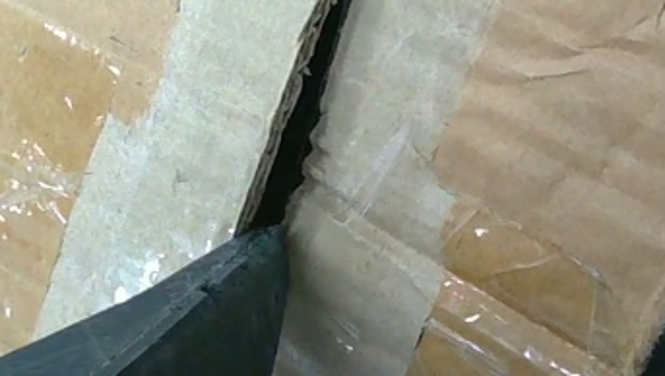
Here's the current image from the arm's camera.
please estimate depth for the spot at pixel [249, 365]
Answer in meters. 0.133 m
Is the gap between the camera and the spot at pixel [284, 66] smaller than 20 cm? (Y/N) Y
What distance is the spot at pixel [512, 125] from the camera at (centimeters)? 12.2 cm
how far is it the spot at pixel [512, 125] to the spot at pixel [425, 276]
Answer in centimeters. 2.8 cm
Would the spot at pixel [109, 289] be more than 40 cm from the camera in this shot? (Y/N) N
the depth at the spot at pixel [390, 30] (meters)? 0.131 m
